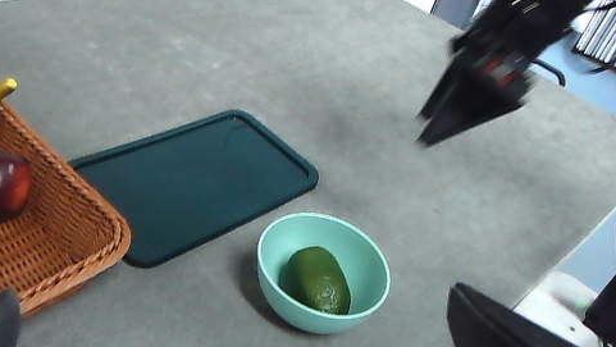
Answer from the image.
### Against the bowl at (364, 254), is the wicker basket at (62, 241) positioned right or left in this shot?
left

### Which way across the photo must the wicker basket at (62, 241) be dragged so that it reaches the avocado? Answer right or left.
right

### If the gripper moves 50 cm straight forward, do its fingertips undershoot the position level with the avocado?
No

